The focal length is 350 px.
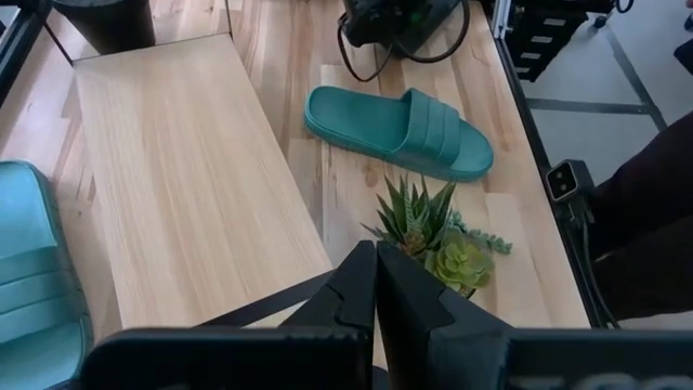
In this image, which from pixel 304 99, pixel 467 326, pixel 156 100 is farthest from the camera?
pixel 304 99

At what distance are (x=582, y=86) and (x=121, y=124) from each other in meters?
2.343

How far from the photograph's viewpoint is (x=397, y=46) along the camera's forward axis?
57.7cm

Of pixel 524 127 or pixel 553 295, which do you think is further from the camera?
pixel 524 127

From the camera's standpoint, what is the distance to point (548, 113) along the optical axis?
1859mm

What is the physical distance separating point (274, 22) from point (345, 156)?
288mm

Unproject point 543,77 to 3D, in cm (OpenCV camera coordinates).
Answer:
(111.1, -68.9, 199.0)

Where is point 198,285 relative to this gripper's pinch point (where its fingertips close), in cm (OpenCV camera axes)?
(-15.6, 6.6, 23.1)

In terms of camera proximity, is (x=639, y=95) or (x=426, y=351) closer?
(x=426, y=351)

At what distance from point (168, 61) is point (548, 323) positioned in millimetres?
583

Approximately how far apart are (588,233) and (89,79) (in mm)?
676

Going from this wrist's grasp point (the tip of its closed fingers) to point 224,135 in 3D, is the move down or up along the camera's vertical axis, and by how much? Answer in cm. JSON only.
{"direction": "up", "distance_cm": 9.3}

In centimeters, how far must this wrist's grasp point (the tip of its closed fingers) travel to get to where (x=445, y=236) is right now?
26.2

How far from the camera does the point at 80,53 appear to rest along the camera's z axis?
49.4 cm

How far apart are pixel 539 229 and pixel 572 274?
0.225 ft

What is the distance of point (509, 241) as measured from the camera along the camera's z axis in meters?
0.458

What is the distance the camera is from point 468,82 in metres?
0.585

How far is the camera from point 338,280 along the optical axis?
0.254ft

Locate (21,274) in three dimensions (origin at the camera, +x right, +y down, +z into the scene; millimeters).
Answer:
(-295, 69, 313)

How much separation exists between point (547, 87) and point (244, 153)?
2.065 meters

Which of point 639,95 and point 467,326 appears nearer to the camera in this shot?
point 467,326

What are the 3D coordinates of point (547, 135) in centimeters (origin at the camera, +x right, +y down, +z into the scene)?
(101.4, -31.6, 177.9)

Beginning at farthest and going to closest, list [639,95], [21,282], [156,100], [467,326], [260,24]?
[639,95], [260,24], [156,100], [21,282], [467,326]

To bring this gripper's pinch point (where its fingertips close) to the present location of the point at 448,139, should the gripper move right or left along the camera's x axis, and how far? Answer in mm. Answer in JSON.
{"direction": "right", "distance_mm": 119}

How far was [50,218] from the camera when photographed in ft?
1.209

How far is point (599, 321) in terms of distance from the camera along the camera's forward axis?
0.427 metres

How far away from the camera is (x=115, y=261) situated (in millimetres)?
336
